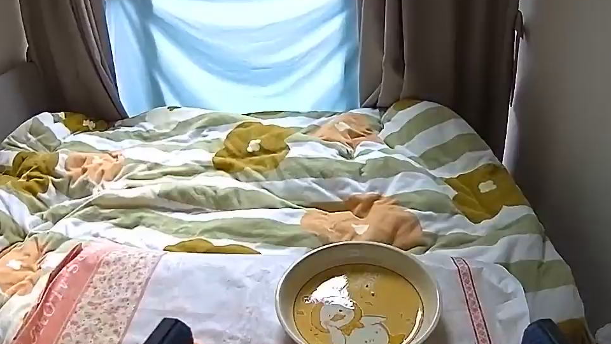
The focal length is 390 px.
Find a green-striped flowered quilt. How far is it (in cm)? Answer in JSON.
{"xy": [410, 178], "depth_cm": 102.1}
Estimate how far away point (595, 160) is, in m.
0.934
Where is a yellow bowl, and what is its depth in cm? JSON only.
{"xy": [331, 255], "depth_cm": 53.6}
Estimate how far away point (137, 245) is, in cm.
86.3
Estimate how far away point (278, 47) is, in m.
1.544
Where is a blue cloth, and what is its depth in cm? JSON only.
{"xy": [251, 43], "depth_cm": 152.4}
